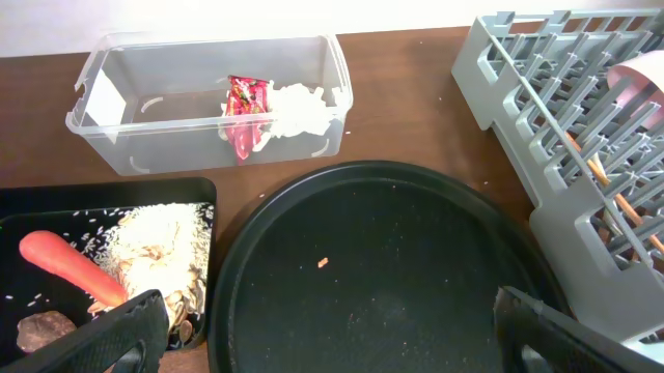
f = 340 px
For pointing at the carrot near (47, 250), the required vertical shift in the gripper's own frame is down.
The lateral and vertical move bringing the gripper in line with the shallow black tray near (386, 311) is 5.5 centimeters right and 19.8 centimeters down.
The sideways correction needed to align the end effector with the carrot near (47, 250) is 27.5 centimeters left.
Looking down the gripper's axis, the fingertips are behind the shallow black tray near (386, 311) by 18.7 centimeters.
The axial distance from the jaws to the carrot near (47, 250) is 18.9 centimeters.
